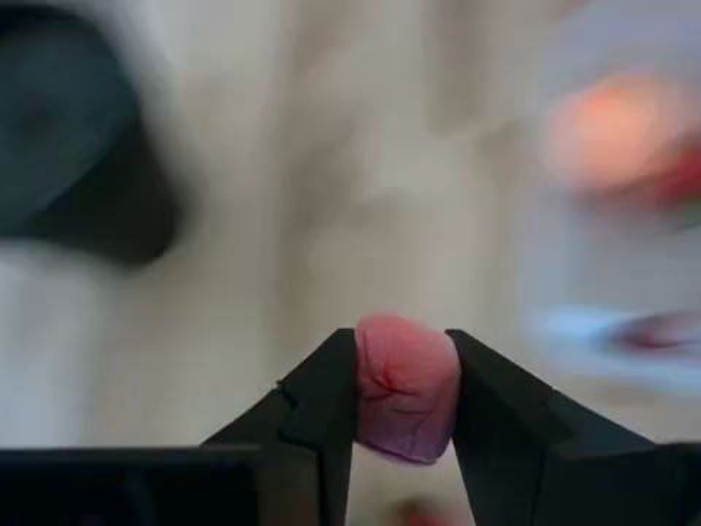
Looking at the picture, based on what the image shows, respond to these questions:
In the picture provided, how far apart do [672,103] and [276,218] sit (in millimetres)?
251

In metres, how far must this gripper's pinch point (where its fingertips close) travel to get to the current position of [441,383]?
0.024

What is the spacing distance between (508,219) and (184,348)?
0.195 m

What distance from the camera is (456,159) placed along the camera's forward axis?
0.286 metres

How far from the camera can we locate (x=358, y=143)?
0.975 feet

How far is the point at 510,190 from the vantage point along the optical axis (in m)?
0.275

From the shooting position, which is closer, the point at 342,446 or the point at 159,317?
the point at 342,446

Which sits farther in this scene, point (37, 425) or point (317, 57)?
point (317, 57)

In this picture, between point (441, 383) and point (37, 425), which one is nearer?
point (441, 383)

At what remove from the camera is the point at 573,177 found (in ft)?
0.894

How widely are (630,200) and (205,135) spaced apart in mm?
261

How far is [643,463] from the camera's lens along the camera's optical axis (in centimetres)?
4.1

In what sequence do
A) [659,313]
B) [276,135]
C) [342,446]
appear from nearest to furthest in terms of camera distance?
[342,446], [659,313], [276,135]

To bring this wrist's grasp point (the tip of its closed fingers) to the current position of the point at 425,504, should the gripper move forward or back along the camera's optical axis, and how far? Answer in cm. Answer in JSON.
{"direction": "forward", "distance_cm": 11.0}

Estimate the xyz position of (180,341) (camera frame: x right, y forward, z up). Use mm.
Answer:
(-94, 262, -43)

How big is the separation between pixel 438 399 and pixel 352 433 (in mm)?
17

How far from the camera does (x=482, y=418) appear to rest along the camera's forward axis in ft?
0.252

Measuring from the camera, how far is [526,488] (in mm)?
62

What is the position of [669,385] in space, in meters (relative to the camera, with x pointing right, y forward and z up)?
(0.155, 0.226, -0.059)

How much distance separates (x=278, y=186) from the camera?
0.292m

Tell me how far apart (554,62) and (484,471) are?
302mm

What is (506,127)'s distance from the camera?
0.290 metres

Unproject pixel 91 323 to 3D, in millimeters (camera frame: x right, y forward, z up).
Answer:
(-149, 271, -35)

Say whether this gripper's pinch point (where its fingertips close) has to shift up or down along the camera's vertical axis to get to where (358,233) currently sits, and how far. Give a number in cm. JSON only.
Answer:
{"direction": "up", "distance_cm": 3.7}

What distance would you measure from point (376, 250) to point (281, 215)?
0.203 feet

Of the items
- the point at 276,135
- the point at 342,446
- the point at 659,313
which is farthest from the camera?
the point at 276,135

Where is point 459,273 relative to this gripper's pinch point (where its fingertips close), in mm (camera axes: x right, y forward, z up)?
(49, 150, 14)
